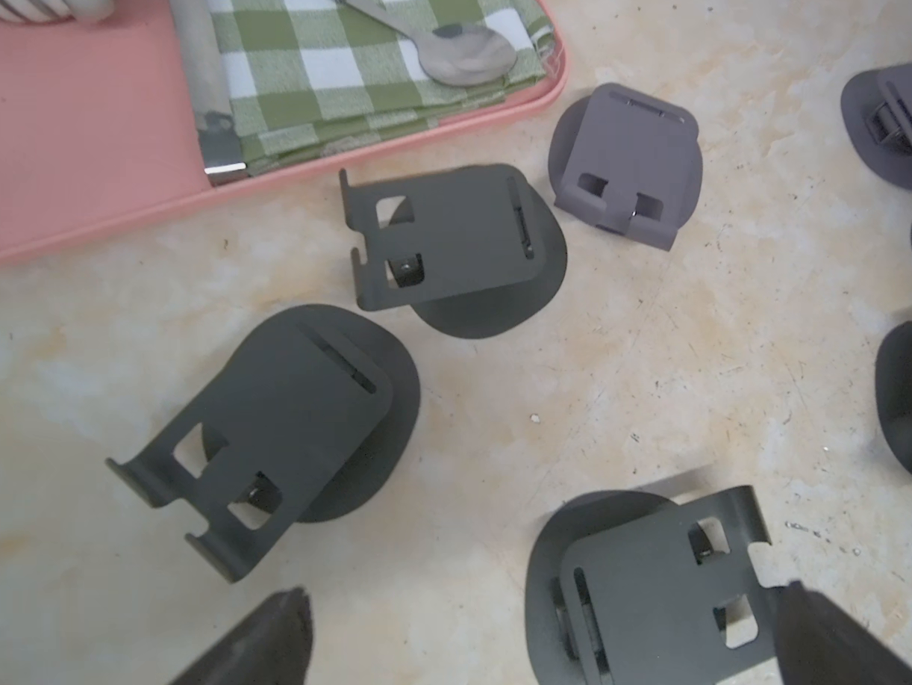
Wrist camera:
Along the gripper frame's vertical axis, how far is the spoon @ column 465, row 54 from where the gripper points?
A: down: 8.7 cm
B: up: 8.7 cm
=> B: up: 8.7 cm
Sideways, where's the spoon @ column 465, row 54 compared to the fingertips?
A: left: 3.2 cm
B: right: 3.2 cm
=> A: left: 3.2 cm
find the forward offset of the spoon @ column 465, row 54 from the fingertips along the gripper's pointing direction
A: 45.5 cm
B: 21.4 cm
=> B: 21.4 cm
